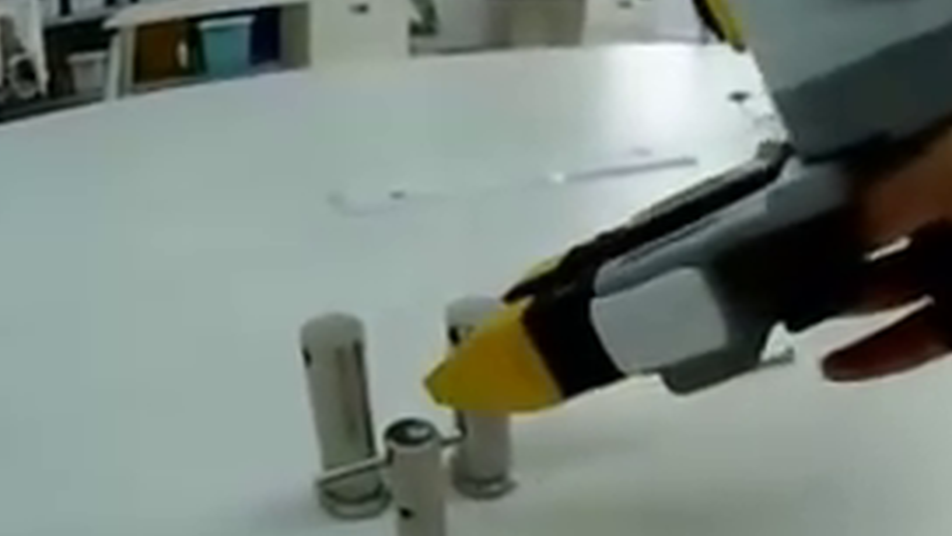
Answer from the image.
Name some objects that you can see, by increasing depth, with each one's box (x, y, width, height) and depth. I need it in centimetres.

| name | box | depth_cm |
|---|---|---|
| silver metal cylinder | [301, 315, 87, 203] | 22.4 |
| silver metal cylinder | [444, 298, 70, 203] | 23.8 |

